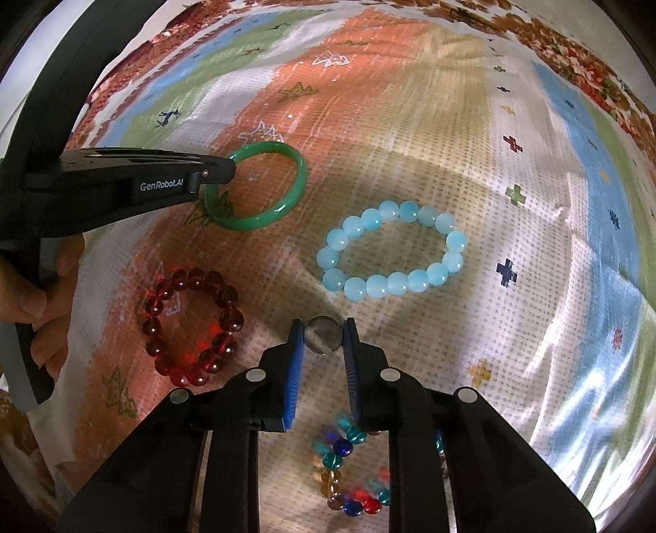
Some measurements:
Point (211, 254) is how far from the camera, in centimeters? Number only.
14.3
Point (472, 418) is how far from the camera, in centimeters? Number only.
5.3
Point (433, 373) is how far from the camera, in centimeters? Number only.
10.8
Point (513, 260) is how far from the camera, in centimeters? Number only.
11.8
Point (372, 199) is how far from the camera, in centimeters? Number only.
14.1
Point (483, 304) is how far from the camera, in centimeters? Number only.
11.4
